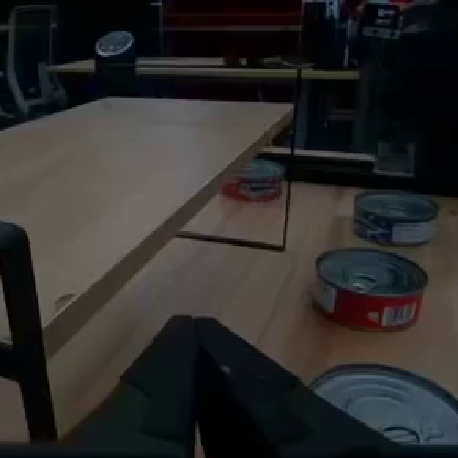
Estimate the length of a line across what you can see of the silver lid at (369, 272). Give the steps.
Physical size ≈ 8.5 cm
Opposite edges: (318, 272), (425, 272)
Size in pixels = 425 - 318 = 107 px
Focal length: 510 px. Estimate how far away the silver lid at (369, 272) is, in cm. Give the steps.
Distance from the camera = focal length · physical size / size in pixels = 510 · 8.5 / 107 = 40.5 cm
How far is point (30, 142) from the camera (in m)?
0.375
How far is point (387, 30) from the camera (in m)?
0.530
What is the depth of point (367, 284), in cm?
39.4
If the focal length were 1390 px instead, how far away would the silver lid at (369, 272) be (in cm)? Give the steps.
Distance from the camera = focal length · physical size / size in pixels = 1390 · 8.5 / 107 = 110.4 cm
